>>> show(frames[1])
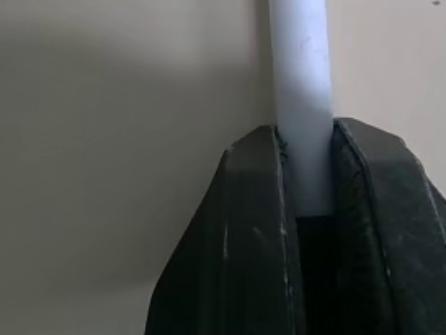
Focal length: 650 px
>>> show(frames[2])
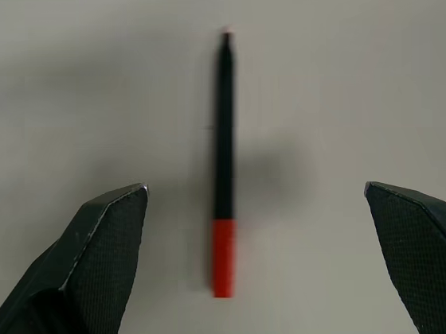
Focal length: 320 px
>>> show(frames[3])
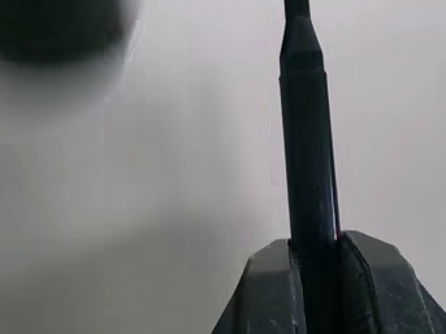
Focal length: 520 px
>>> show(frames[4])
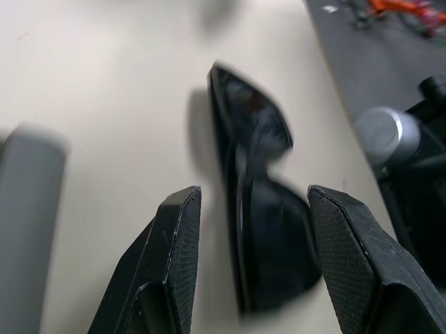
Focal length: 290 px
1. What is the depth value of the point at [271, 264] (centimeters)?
11.5 cm
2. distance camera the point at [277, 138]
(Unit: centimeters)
16.0 cm
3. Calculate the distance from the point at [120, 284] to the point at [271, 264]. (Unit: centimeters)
6.9 cm
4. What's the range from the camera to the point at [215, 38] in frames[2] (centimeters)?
16.9 cm
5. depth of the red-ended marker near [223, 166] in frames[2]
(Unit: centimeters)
15.0 cm
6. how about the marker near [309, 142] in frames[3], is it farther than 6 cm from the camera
yes
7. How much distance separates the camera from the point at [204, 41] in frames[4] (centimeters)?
20.7 cm
